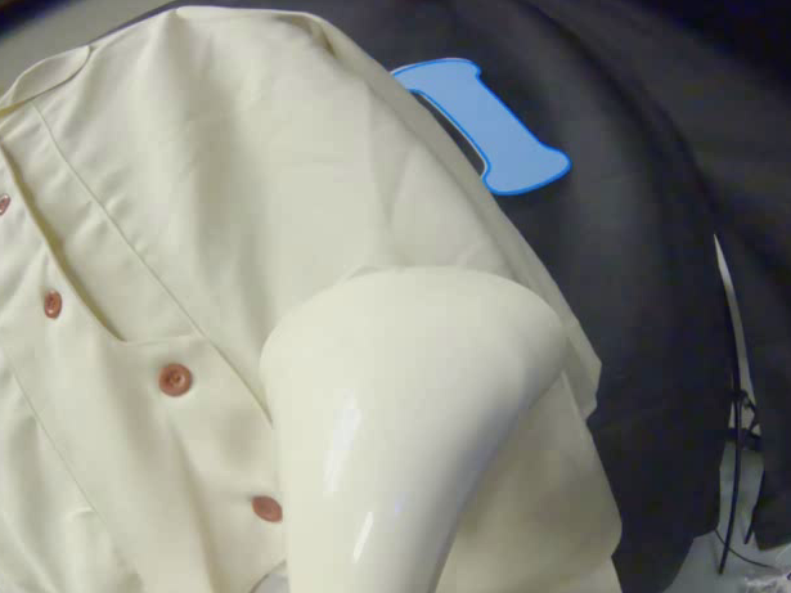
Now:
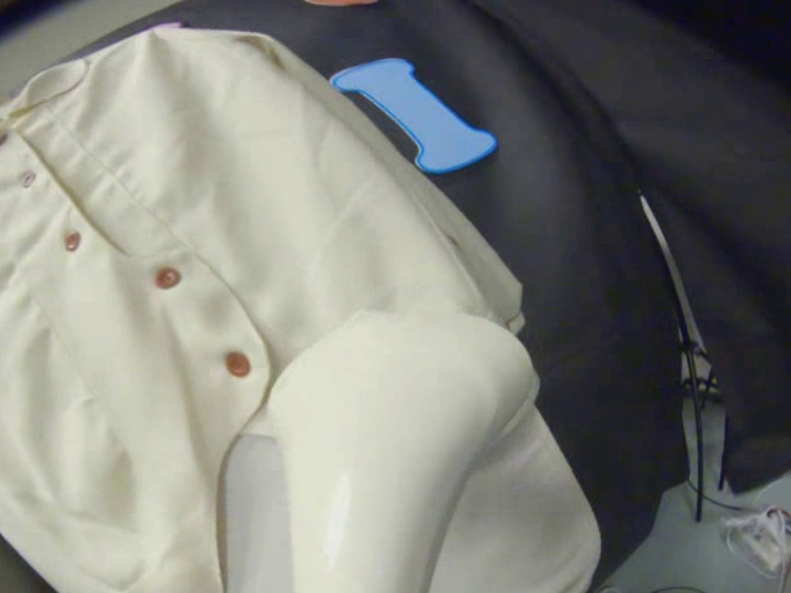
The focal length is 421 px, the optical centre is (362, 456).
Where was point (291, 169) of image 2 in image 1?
[345, 223]
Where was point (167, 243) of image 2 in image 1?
[175, 325]
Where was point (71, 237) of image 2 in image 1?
[50, 298]
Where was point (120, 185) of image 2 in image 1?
[113, 226]
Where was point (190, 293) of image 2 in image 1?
[206, 406]
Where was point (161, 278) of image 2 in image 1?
[167, 379]
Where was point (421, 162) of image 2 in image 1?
[488, 180]
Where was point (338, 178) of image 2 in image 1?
[413, 244]
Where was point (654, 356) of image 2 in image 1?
[704, 410]
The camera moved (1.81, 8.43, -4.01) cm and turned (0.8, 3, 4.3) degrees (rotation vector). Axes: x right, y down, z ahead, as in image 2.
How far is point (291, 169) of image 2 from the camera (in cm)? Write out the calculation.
Match in image 1: (345, 223)
Lens distortion: too large to triangulate
Depth ≈ 18.0 cm
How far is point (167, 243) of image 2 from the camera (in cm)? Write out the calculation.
Match in image 1: (175, 325)
Lens distortion: too large to triangulate
Depth ≈ 19.4 cm
